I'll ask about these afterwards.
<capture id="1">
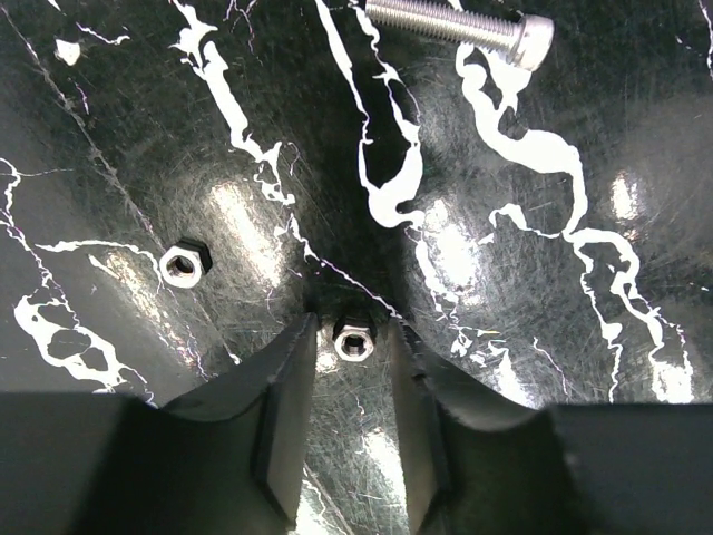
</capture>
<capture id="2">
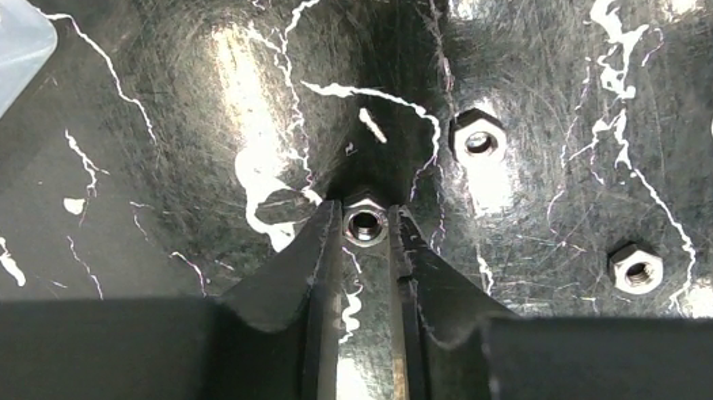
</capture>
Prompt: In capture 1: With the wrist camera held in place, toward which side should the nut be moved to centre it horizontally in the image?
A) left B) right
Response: B

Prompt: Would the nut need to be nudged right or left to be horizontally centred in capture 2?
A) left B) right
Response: A

